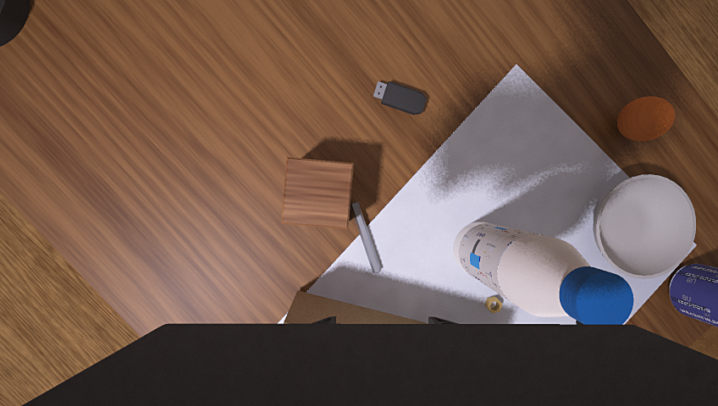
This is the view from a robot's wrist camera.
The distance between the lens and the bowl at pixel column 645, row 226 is 12.4 in.
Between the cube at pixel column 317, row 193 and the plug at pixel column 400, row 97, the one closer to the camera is the cube.
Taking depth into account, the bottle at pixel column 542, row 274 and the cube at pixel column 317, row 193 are 6.3 in apart.
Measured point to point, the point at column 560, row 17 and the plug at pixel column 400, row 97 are 6.9 in apart.
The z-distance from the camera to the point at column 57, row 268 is 39.9 in.
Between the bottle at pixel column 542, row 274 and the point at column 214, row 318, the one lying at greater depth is the point at column 214, row 318.
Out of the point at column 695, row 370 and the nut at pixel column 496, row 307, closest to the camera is the point at column 695, row 370.
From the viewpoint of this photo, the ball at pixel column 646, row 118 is 11.1 in away.
